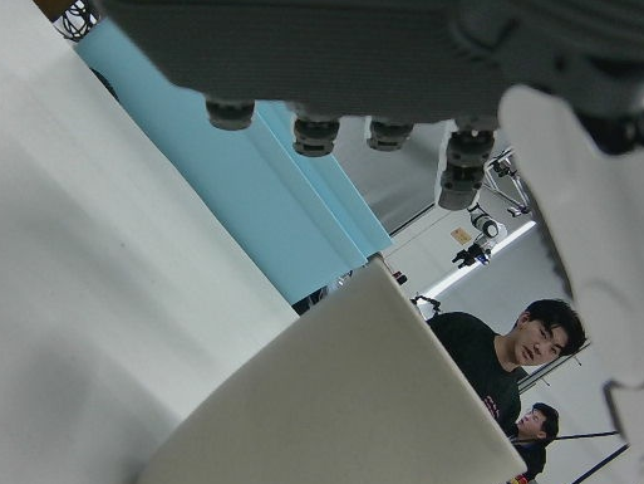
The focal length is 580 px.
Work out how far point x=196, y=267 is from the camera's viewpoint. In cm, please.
38.9 cm.
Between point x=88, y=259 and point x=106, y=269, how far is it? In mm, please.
11 mm.
